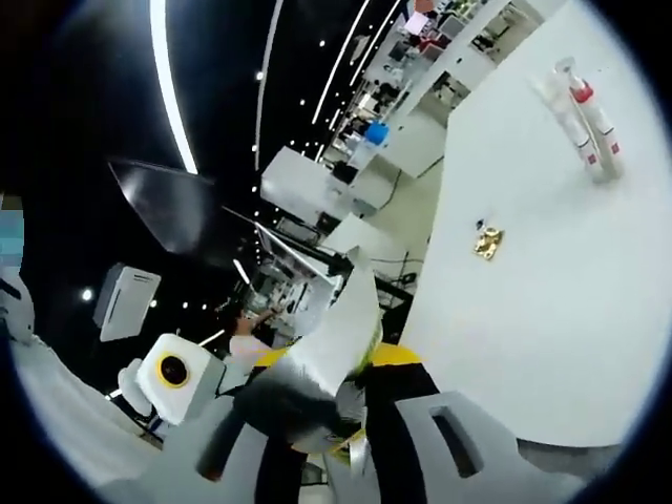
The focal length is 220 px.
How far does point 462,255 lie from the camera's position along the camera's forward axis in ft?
1.40

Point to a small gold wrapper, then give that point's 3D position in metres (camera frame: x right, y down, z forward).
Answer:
[487,244], at (0.293, -0.006, 0.363)

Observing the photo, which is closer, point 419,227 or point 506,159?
point 506,159

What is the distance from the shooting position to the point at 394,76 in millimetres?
4300

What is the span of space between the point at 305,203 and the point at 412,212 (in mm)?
2664

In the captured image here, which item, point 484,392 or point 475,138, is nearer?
point 484,392

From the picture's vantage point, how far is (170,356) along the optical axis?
10.8cm

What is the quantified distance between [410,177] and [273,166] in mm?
2941

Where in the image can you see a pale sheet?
[342,326]

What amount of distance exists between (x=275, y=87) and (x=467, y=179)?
378.6cm

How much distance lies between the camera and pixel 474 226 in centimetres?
43.0

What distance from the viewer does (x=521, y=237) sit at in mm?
285

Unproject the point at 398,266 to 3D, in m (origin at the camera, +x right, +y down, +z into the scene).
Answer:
(0.614, 0.193, 2.187)

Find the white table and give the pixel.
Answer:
(526, 315)

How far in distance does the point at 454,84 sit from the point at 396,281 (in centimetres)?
314.3

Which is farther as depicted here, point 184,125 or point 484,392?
point 184,125

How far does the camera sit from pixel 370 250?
82.62 inches

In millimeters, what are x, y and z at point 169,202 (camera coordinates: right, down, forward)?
(-413, -111, 424)

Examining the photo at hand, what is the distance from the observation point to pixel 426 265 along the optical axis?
1.794 feet

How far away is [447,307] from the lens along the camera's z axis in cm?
39.4
